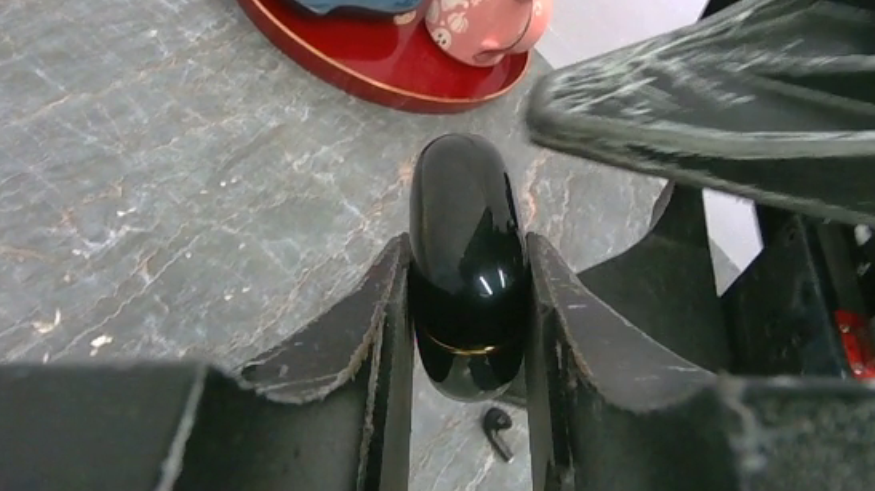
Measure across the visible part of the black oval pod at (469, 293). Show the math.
Physical span ≈ 5.3 cm
Endpoints: (469, 135), (469, 400)
Apparent span = 400 - 135 = 265 px
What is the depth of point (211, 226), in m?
0.367
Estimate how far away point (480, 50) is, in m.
0.571
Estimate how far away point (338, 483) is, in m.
0.057
